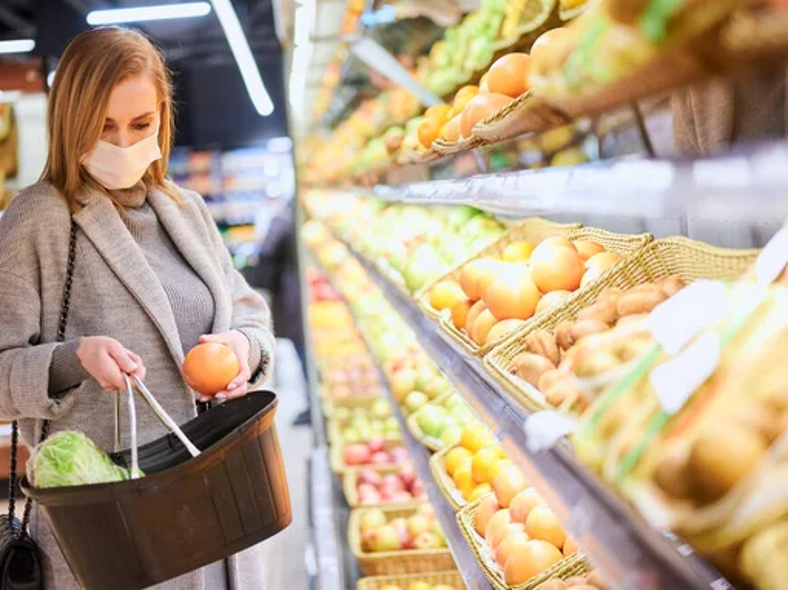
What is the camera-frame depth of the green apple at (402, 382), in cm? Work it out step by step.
Edge pixels: (402, 368), (402, 400)
Physical size across the view ≈ 11.8 cm
Size in the image = 400 - 368 = 32 px
Focal length ≈ 860 px
Distance from the camera = focal length · physical size / size in the image = 860 · 11.8 / 32 = 317.1 cm
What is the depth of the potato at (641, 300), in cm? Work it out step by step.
Edge pixels: (616, 304), (666, 296)
Physical size across the view ≈ 7.7 cm
Size in the image = √((666 - 616)² + (304 - 296)²) = 51 px
Distance from the camera = focal length · physical size / size in the image = 860 · 7.7 / 51 = 129.8 cm
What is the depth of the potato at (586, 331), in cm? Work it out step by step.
Edge pixels: (571, 342), (610, 326)
Physical size across the view ≈ 6.5 cm
Size in the image = √((610 - 571)² + (342 - 326)²) = 42 px
Distance from the camera = focal length · physical size / size in the image = 860 · 6.5 / 42 = 133.1 cm
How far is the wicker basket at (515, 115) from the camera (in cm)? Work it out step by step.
Edge pixels: (475, 139), (569, 115)
Physical size across the view ≈ 16.7 cm
Size in the image = √((569 - 475)² + (139 - 115)²) = 97 px
Distance from the camera = focal length · physical size / size in the image = 860 · 16.7 / 97 = 148.1 cm
